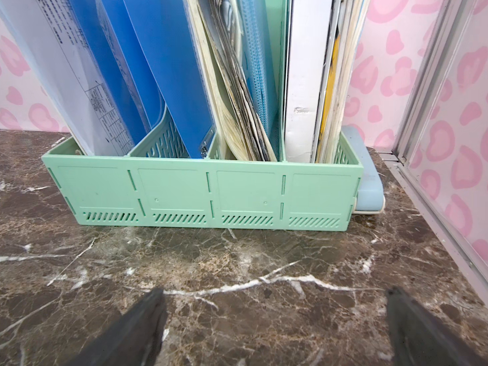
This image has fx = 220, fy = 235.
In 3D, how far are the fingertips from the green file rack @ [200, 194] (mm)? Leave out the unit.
178

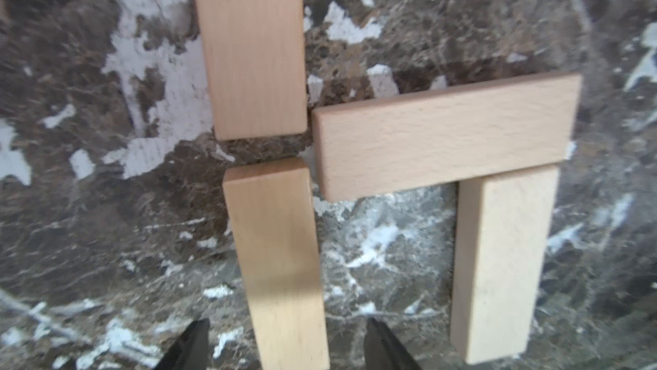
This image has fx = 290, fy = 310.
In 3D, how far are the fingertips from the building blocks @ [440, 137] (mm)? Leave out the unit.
80

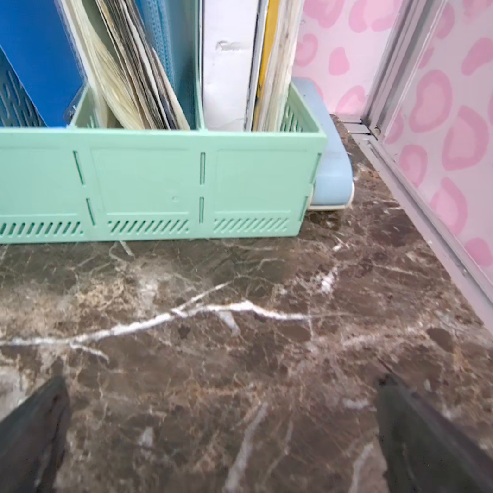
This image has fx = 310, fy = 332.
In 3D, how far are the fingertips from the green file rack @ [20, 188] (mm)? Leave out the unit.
191

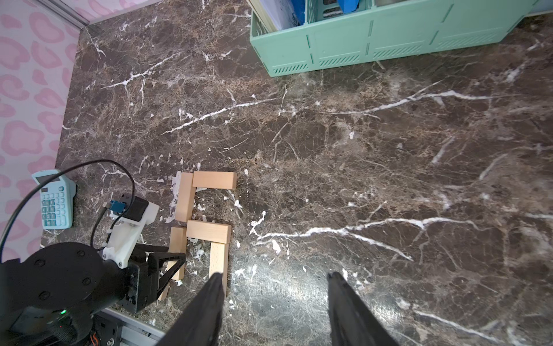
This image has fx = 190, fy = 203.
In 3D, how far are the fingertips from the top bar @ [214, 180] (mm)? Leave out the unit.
299

